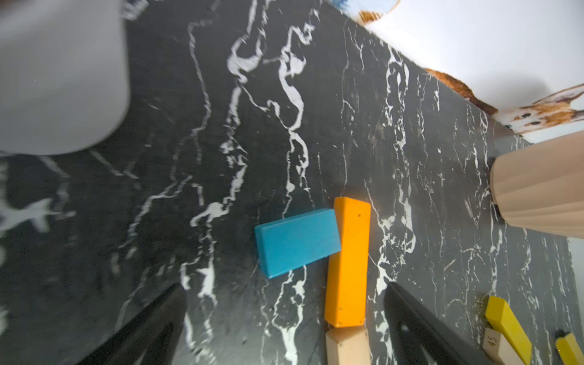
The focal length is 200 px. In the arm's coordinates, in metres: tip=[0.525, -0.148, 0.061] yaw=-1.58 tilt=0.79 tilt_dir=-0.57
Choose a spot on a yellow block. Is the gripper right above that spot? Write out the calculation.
Yellow block: at (347, 262)
Going straight down, the gripper lands at: (253, 270)
Gap right in the picture ~ 0.070 m
Gap up in the picture ~ 0.001 m
Picture right, in the arm's axes = (cos(yaw), sin(yaw)) = (cos(-1.58), sin(-1.58)) = (-0.009, -1.000)
Picture up, in the arm's axes = (-sin(yaw), cos(yaw)) = (1.000, -0.009)
Move = gap right * picture right + gap up * picture up = 0.070 * (-0.009, -1.000) + 0.001 * (1.000, -0.009) = (0.000, -0.070) m
New position = tip + move = (0.525, -0.148) + (0.000, -0.070) = (0.525, -0.218) m
Distance to move = sqrt(0.000**2 + (-0.070)**2) = 0.070 m
Lined up (within 0.02 m)? 0.070 >= 0.02, so no
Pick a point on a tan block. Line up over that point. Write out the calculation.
Tan block: at (347, 340)
Going straight down, the gripper lands at: (253, 270)
Gap right in the picture ~ 0.067 m
Gap up in the picture ~ -0.048 m
Picture right, in the arm's axes = (cos(yaw), sin(yaw)) = (cos(-1.58), sin(-1.58)) = (-0.009, -1.000)
Picture up, in the arm's axes = (-sin(yaw), cos(yaw)) = (1.000, -0.009)
Move = gap right * picture right + gap up * picture up = 0.067 * (-0.009, -1.000) + (-0.048) * (1.000, -0.009) = (-0.049, -0.067) m
New position = tip + move = (0.525, -0.148) + (-0.049, -0.067) = (0.476, -0.215) m
Distance to move = sqrt((-0.049)**2 + (-0.067)**2) = 0.083 m
Lined up before moving (within 0.02 m)? 0.083 >= 0.02, so no
